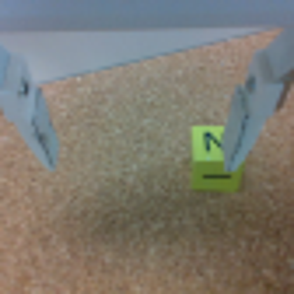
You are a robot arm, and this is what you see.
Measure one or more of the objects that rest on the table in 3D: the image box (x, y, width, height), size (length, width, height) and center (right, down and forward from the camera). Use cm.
1. yellow-green cube: [192, 126, 53, 66]; [3.6, 3.4, 3.6]; [5.2, 1.0, 27.6] cm

